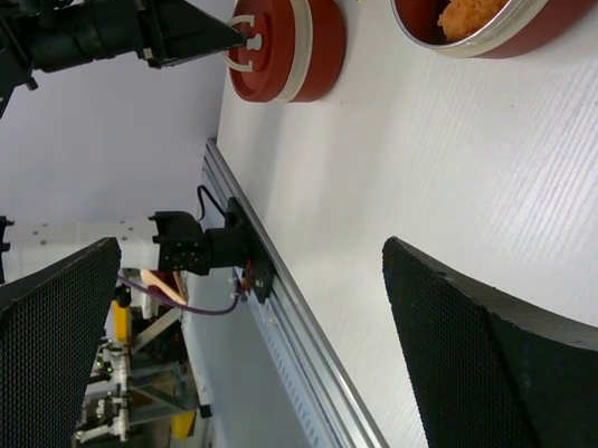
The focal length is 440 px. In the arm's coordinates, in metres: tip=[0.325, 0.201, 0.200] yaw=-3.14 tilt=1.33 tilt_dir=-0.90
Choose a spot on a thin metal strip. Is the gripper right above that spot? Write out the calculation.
Thin metal strip: at (354, 428)
Where the gripper would land: (593, 224)
Error right in the picture ≈ -0.222 m
Error up in the picture ≈ -0.225 m
Picture right, in the arm's axes = (cos(yaw), sin(yaw)) = (cos(-3.14), sin(-3.14)) = (-1.000, -0.002)
Picture up, in the arm's axes = (-sin(yaw), cos(yaw)) = (0.002, -1.000)
Move = error right × picture right + error up × picture up = -0.222 × (-1.000, -0.002) + (-0.225) × (0.002, -1.000) = (0.222, 0.225) m
Goal = tip + move = (0.325, 0.201) + (0.222, 0.225) = (0.547, 0.426) m
Distance to move = √(0.222² + 0.225²) = 0.316 m
Lined up (within 0.02 m)? 0.316 ≥ 0.02, so no
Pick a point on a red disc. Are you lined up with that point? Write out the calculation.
Red disc: at (265, 1)
Where the gripper would land: (593, 224)
Error right in the picture ≈ -0.241 m
Error up in the picture ≈ 0.189 m
Picture right, in the arm's axes = (cos(yaw), sin(yaw)) = (cos(-3.14), sin(-3.14)) = (-1.000, -0.002)
Picture up, in the arm's axes = (-sin(yaw), cos(yaw)) = (0.002, -1.000)
Move = error right × picture right + error up × picture up = -0.241 × (-1.000, -0.002) + 0.189 × (0.002, -1.000) = (0.241, -0.189) m
Goal = tip + move = (0.325, 0.201) + (0.241, -0.189) = (0.566, 0.012) m
Distance to move = √(0.241² + (-0.189)²) = 0.306 m
Lined up (within 0.02 m)? 0.306 ≥ 0.02, so no
